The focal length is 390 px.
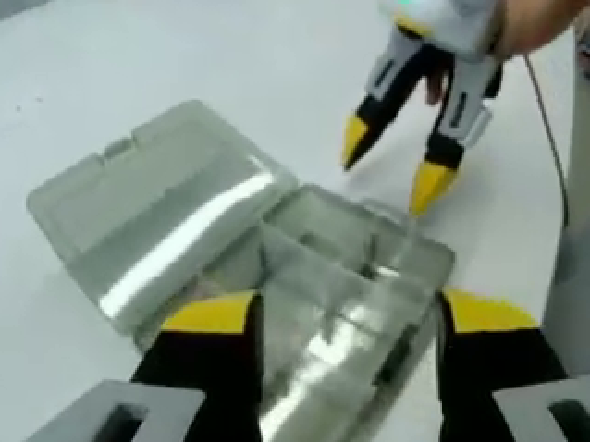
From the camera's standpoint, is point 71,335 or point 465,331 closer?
point 465,331

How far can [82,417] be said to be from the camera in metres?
0.059

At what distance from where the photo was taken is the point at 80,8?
29.22 inches

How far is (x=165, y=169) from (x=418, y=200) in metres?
0.187

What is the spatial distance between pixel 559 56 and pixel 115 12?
94.2 cm

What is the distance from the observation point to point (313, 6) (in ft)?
2.319

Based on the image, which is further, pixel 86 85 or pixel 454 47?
pixel 86 85

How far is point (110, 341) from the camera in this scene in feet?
0.779

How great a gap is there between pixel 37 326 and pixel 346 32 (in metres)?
0.617

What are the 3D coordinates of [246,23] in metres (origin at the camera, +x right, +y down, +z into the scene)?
(-0.093, -0.346, 0.633)

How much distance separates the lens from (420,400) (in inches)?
8.47

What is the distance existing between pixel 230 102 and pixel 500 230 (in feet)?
1.056

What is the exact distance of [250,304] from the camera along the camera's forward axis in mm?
112

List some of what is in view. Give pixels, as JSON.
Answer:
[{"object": "thin cable", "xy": [548, 130]}]

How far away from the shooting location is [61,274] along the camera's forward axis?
268 mm

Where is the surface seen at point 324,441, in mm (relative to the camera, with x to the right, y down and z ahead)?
(12, 128, 200)

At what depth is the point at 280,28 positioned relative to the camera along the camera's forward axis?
610 mm

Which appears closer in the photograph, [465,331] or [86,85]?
[465,331]
